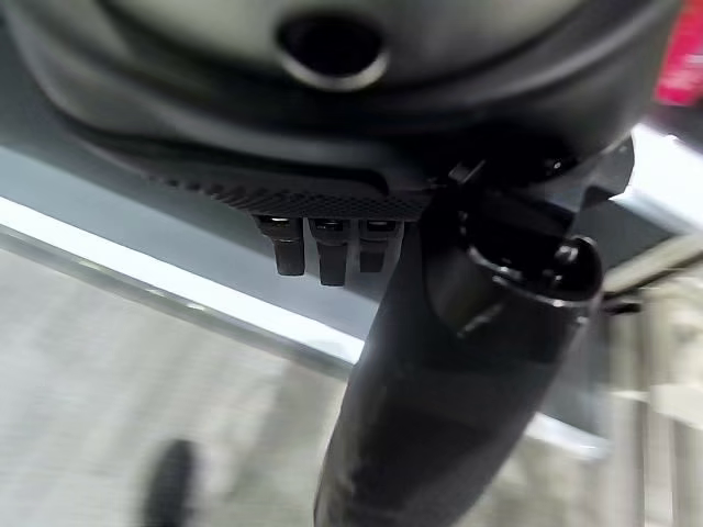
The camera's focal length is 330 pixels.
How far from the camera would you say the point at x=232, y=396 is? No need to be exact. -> Roughly 21 in from the viewpoint.
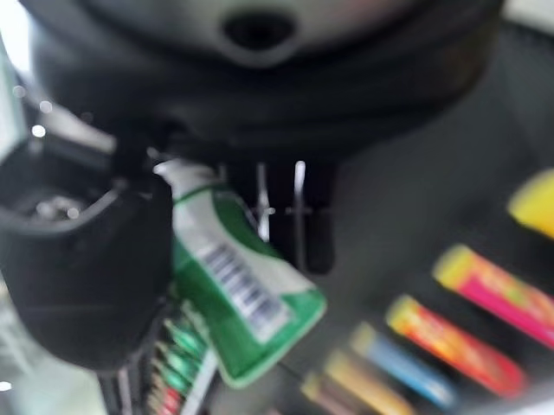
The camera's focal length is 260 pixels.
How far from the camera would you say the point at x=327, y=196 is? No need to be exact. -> Roughly 5 in from the viewpoint.
